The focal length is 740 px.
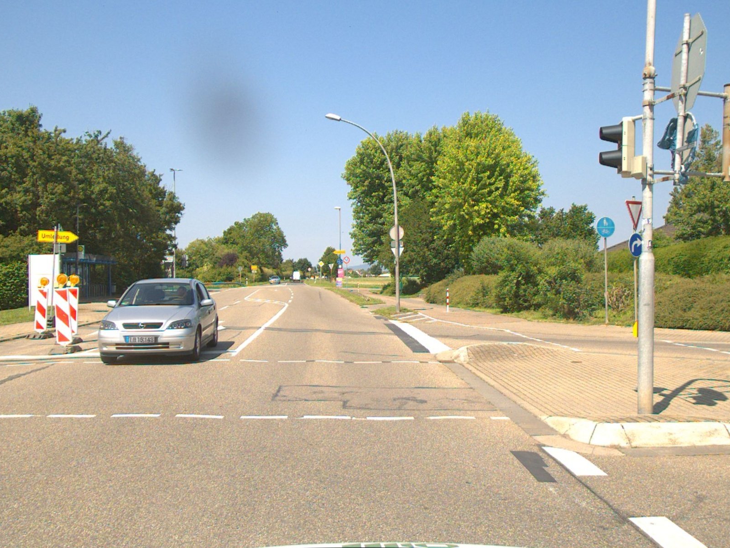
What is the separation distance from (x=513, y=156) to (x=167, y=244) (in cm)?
3147

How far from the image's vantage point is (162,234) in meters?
65.1

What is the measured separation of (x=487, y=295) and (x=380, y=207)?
115ft

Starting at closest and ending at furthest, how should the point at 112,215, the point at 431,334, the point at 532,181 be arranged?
the point at 431,334 → the point at 112,215 → the point at 532,181

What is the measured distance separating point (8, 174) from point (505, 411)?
38526 mm

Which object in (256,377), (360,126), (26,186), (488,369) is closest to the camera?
(256,377)

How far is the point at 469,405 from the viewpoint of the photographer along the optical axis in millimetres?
8738

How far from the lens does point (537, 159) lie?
55383 millimetres

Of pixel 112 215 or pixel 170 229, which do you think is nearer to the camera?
pixel 112 215

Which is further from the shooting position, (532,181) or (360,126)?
(532,181)

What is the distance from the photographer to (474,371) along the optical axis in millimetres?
11911

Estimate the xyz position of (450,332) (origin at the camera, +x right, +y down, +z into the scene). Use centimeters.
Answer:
(231, 150, 1995)

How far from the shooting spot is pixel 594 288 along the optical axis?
28.6 m

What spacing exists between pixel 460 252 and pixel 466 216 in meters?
3.07

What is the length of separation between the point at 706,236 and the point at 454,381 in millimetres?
26482

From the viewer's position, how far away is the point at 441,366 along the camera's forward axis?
12513 millimetres

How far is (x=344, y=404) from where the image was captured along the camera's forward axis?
8791 millimetres

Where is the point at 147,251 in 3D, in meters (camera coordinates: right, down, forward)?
(-17.72, -1.74, 59.94)

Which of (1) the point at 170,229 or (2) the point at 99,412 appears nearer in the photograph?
(2) the point at 99,412

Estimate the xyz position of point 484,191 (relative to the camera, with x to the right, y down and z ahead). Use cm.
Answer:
(849, -560, 5245)

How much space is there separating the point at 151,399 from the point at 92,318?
65.8 feet

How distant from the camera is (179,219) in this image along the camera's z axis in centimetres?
6736

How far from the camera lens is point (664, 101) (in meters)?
7.82
